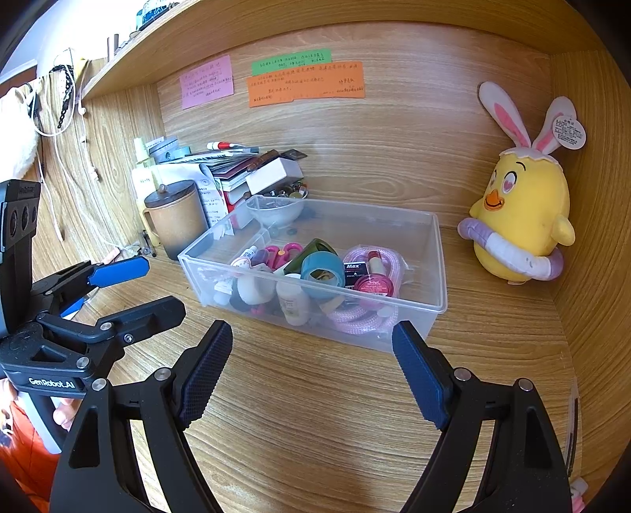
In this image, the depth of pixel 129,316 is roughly 98 mm.
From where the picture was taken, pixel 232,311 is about 268 mm away.
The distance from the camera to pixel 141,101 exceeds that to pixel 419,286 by 91 mm.
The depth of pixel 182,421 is 55 mm.
